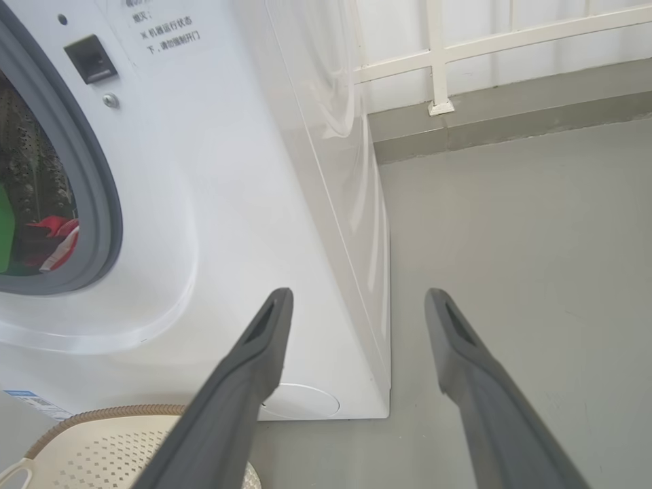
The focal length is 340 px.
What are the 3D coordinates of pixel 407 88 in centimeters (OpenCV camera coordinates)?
(21.5, -41.0, 85.7)

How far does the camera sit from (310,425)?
43.5 centimetres

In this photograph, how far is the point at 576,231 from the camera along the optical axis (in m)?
0.543

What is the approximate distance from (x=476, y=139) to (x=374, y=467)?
0.747 meters

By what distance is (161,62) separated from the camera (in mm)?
157

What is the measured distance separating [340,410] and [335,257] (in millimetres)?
233

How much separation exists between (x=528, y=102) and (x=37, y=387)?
3.612ft

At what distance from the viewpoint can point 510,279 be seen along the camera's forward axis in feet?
1.681

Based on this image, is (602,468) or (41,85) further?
(602,468)

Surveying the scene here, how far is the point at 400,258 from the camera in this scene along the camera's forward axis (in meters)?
0.613

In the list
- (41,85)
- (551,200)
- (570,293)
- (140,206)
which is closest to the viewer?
(41,85)

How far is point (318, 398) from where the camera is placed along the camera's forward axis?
373 millimetres

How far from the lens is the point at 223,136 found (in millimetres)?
178

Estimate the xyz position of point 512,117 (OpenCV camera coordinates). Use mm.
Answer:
(448, -307, 764)

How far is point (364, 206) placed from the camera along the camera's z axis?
15.85 inches

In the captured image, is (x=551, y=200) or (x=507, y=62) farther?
(x=507, y=62)

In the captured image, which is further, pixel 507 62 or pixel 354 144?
pixel 507 62

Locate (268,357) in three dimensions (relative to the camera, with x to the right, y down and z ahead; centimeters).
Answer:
(-1.3, 2.6, 7.7)

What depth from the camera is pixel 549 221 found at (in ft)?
1.899

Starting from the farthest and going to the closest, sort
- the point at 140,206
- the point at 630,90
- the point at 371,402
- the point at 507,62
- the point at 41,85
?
the point at 507,62
the point at 630,90
the point at 371,402
the point at 140,206
the point at 41,85

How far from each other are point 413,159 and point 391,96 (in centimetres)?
18.2

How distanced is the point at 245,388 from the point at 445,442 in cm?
39.5

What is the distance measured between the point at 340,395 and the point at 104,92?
0.335 meters
